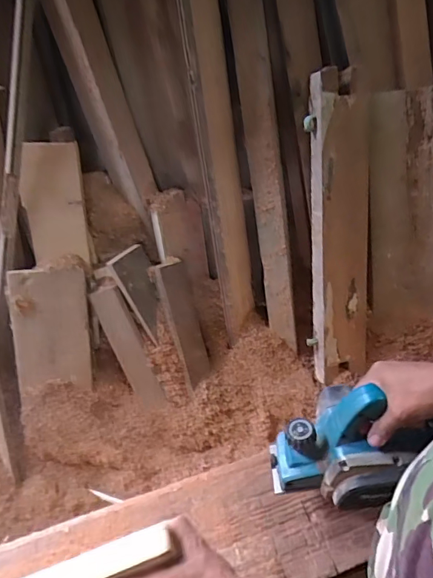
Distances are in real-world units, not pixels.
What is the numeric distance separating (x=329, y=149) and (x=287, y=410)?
2.272 ft

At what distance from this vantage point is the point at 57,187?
3.767 feet

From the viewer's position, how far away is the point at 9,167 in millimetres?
1152

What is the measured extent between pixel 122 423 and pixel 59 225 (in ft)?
1.87

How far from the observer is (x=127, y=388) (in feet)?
4.36

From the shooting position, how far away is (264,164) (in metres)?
1.16

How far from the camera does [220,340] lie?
134.9 cm

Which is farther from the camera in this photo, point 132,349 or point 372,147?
point 132,349

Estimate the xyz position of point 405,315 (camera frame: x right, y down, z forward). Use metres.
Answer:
(0.548, 0.077, 1.328)

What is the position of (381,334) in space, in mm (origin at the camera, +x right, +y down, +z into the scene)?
(475, 131, 1322)

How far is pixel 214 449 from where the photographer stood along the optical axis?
1296 mm

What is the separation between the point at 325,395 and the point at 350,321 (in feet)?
2.03

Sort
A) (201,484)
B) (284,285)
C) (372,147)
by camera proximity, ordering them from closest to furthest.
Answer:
(201,484)
(372,147)
(284,285)

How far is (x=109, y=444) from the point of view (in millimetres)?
1300

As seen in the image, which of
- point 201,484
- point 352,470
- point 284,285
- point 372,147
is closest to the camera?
point 352,470

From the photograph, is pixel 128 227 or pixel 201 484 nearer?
pixel 201 484

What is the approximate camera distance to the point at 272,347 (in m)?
1.31

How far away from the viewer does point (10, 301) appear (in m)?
1.24

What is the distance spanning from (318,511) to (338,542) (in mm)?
49

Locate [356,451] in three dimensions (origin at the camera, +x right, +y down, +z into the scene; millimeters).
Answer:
(178, 206, 583)

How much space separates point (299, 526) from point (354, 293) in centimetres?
67.3

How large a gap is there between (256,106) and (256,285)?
0.52 metres
